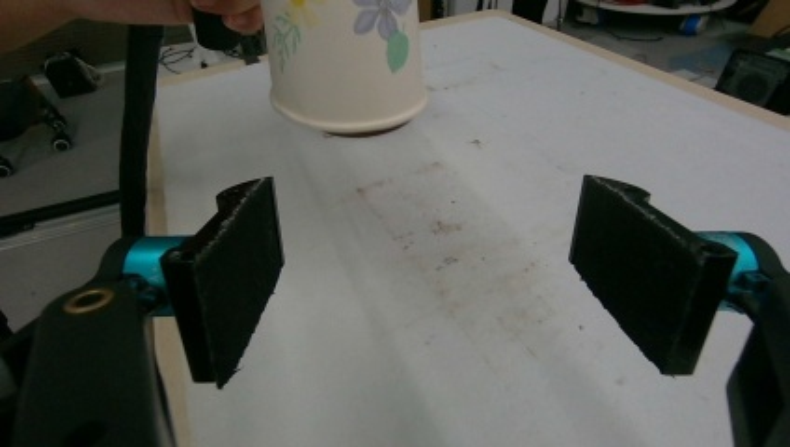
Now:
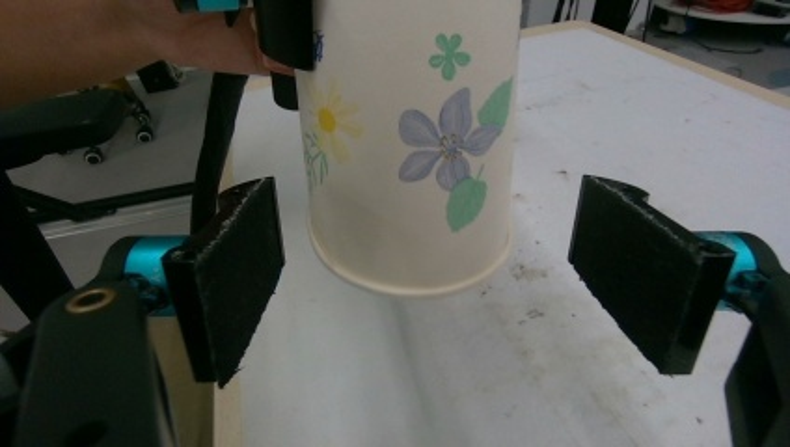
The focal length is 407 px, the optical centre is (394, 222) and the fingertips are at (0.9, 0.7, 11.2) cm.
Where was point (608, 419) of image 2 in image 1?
[509, 336]
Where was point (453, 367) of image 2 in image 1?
[380, 310]
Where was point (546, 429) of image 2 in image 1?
[459, 349]
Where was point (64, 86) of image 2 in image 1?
out of view
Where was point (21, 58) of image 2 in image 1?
out of view
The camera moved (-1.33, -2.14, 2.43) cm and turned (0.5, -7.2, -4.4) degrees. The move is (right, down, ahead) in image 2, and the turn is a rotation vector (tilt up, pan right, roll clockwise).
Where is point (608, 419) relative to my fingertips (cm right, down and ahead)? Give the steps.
Same point in image 1: (509, 336)
Lens distortion: small
With the camera's turn undone = (509, 336) rotated by (-0.5, 7.2, 4.4) degrees = (557, 356)
Disparity in y = 356 - 419 = -63 px
Pixels from centre = 356 - 222 = 134 px
Depth = (focal length * move down - pixels from centre * move ahead) / disparity = (407 * (-2.14) - 134 * 2.43) / (-63) = (-870.98 - 325.62) / (-63) = -1196.6 / (-63) = 19.0 cm
Right of the camera ~ 10.1 cm
Down from the camera ~ 9.3 cm
From the fingertips = (right, down, depth) - fingertips = (10.1, 9.3, 19.0) - (0.9, 0.7, 11.2) = (9.2, 8.6, 7.8) cm
Would the fingertips close on that exact spot? no
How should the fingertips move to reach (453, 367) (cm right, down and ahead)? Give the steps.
Same point in image 1: (380, 310)
Lens distortion: small
With the camera's turn undone = (380, 310) rotated by (-0.5, 7.2, 4.4) degrees = (424, 315)
Disparity in y = 315 - 367 = -52 px
Pixels from centre = 315 - 222 = 93 px
Depth = (focal length * move down - pixels from centre * move ahead) / disparity = (407 * (-2.14) - 93 * 2.43) / (-52) = (-870.98 - 225.99) / (-52) = -1096.97 / (-52) = 21.1 cm
Right of the camera = (x - centre x) * depth / focal length = (453 - 394) * 21.1 / 407 = 3.1 cm
Down from the camera = (y - centre y) * depth / focal length = (367 - 222) * 21.1 / 407 = 7.5 cm
From the fingertips = (right, down, depth) - fingertips = (3.1, 7.5, 21.1) - (0.9, 0.7, 11.2) = (2.2, 6.8, 9.9) cm
Would the fingertips close on that exact spot? no
